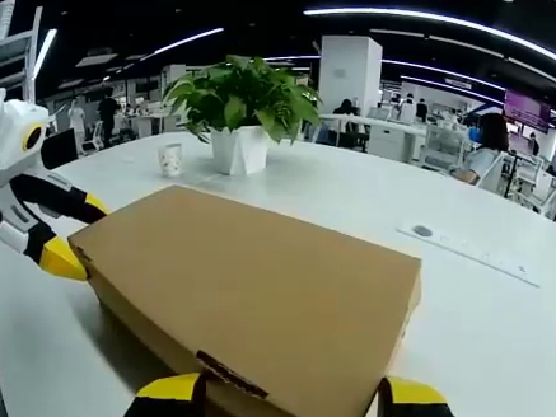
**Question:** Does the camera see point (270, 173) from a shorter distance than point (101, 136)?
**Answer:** Yes.

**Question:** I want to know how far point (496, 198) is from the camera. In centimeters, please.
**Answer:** Approximately 68.8cm.

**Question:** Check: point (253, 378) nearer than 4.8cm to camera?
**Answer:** No.

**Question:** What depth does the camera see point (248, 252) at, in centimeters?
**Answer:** Approximately 17.8cm.

